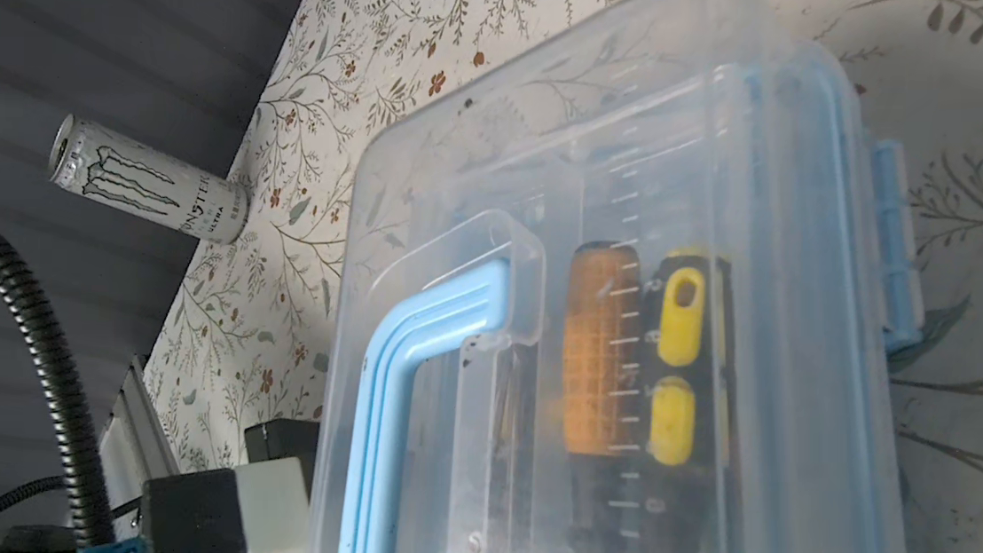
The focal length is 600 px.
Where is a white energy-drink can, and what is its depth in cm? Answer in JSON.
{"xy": [106, 166], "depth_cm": 47.7}
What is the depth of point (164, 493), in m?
0.181
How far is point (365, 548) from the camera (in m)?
0.156
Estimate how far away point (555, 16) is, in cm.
34.9
